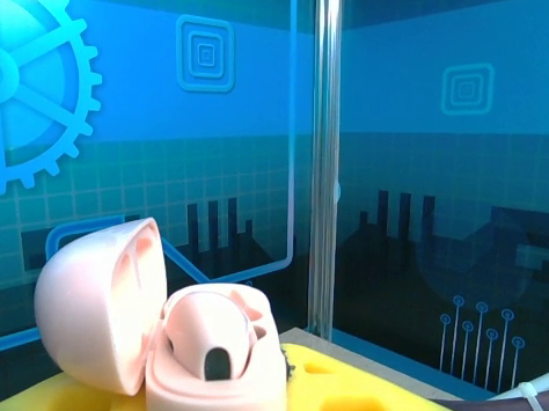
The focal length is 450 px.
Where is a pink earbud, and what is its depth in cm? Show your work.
Position in the image: (209, 330)
Edge pixels: (165, 320), (249, 350)
Apparent size = sqrt((249 - 165)**2 + (350 - 320)**2) = 89 px
Physical size ~ 1.4 cm
Distance from the camera = focal length * physical size / apparent size = 450 * 1.4 / 89 = 7.1 cm
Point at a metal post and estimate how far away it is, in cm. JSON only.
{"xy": [324, 177], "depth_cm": 90.7}
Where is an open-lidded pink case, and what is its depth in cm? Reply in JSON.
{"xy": [103, 309], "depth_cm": 6.3}
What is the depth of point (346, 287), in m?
0.925
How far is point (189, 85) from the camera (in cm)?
71.5
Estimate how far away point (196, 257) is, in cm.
76.5
